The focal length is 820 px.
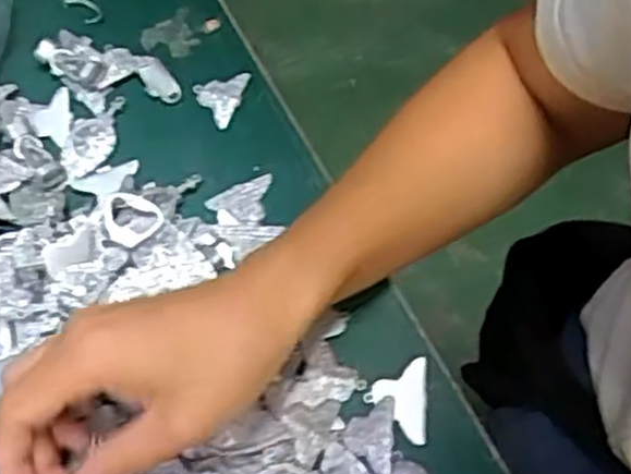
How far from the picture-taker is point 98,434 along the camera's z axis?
0.33m

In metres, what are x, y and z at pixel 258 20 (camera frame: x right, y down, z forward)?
(-0.097, -0.364, 1.343)

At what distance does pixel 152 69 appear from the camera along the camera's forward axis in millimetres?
453

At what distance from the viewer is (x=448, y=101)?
0.40 meters

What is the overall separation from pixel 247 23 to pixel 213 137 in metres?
0.95

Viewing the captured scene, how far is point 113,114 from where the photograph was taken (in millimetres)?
445

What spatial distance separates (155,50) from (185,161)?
0.08 metres

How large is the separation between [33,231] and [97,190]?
0.04 meters

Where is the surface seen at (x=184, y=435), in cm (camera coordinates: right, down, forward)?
(-4.8, 7.1, 29.7)

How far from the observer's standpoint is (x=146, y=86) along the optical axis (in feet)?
1.47

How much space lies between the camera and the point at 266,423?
0.36 meters

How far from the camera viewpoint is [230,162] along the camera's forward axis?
43.1 cm

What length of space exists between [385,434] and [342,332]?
5.0 cm

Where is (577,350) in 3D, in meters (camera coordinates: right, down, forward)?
(0.154, 0.066, 0.507)

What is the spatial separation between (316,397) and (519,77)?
0.588ft

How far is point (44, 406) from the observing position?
291 millimetres

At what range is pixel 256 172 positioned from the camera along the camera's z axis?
42.9 centimetres

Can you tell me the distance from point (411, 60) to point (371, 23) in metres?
0.10
